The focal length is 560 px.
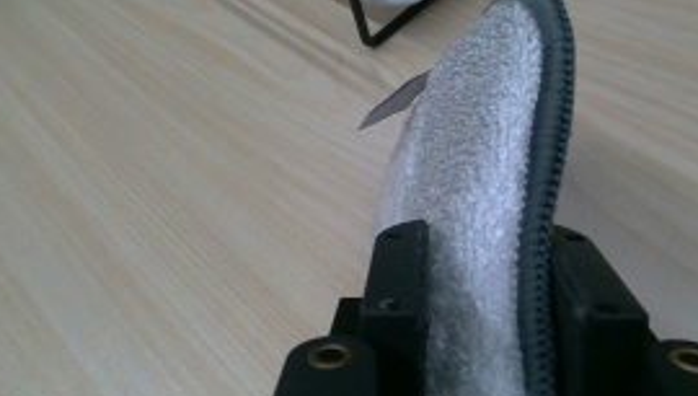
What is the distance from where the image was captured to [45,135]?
0.26 metres

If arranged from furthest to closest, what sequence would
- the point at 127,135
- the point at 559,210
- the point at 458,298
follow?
the point at 127,135 > the point at 559,210 > the point at 458,298

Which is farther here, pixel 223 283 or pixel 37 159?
pixel 37 159

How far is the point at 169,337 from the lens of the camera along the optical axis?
188 mm

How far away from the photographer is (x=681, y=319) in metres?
0.15

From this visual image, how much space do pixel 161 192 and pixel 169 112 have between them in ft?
0.14

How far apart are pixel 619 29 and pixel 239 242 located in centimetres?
16.5

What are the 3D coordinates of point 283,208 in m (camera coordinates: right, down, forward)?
(-0.023, 0.004, 0.205)

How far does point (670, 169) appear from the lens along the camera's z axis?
0.567ft

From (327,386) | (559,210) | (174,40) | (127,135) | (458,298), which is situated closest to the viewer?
(327,386)

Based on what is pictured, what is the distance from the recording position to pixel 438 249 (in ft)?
0.31

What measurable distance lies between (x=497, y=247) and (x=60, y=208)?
19.9cm

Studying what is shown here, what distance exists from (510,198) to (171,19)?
0.24 meters

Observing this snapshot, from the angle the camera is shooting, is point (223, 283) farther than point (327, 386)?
Yes

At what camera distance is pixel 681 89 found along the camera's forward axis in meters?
0.19

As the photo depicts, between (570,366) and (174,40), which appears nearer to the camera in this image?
(570,366)

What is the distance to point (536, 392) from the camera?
73mm

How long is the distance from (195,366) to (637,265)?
0.457ft

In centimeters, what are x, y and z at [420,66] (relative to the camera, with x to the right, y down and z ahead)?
(2.9, -5.3, 22.6)

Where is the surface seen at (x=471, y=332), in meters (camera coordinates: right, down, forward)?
(0.018, 0.020, 0.081)

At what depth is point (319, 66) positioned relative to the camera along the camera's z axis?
0.789 feet

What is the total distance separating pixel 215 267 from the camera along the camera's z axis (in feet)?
0.65

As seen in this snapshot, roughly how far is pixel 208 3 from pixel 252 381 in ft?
0.62
